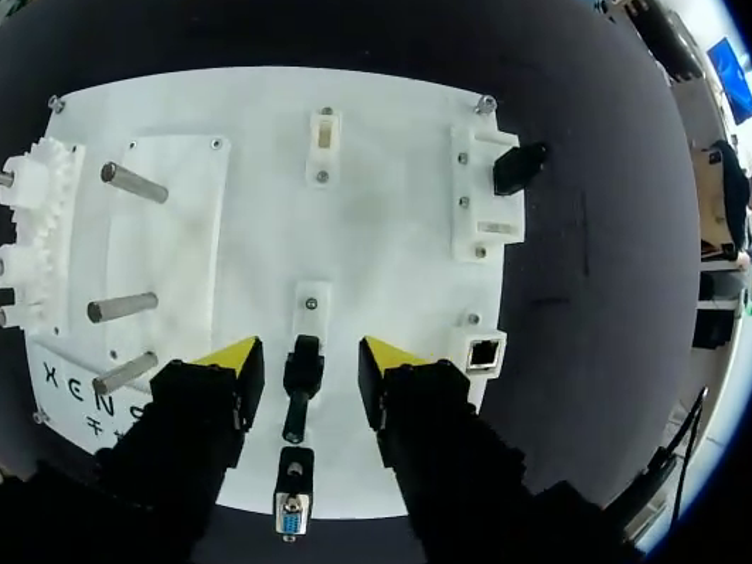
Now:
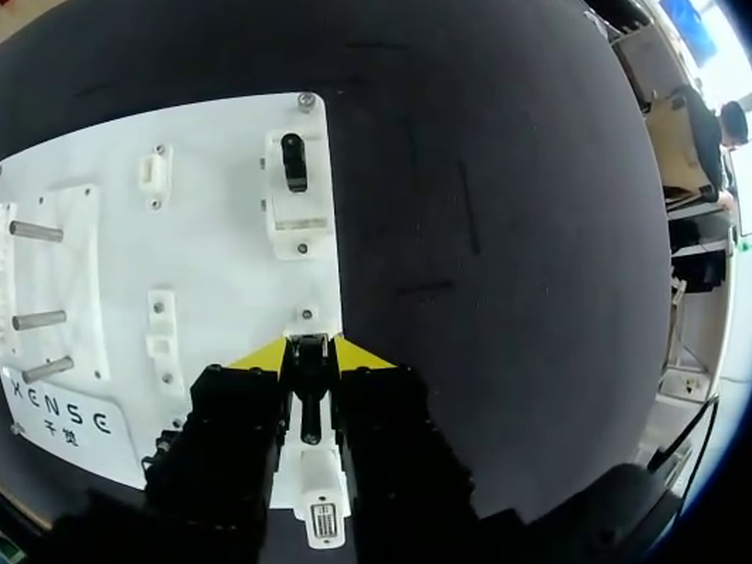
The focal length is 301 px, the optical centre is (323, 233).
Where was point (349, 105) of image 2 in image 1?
[504, 117]
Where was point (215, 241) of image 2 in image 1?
[392, 232]
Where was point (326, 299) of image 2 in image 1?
[489, 305]
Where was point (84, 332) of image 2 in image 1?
[186, 325]
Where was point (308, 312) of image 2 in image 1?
[474, 317]
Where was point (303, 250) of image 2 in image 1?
[481, 254]
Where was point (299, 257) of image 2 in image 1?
[475, 260]
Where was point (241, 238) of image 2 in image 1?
[420, 233]
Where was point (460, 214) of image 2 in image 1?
[580, 238]
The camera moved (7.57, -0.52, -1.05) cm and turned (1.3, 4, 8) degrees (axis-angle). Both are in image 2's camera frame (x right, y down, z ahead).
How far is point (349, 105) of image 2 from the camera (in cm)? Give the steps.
In image 1: (504, 117)
Lens distortion: too large to triangulate
Depth by eye ~ 16.8 cm
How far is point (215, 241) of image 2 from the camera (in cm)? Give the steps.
In image 1: (392, 232)
Lens distortion: small
With the camera's turn undone = (392, 232) rotated by (-1.3, -4, -8) degrees = (370, 231)
Parallax in x = 370 - 215 = 155 px
Pixels from centre = 370 - 323 = 47 px
Depth = (focal length * move right - pixels from centre * move ahead) / parallax = (301 * 7.57 - 47 * (-1.05)) / 155 = (2278.57 - (-49.35)) / 155 = 2327.92 / 155 = 15.0 cm
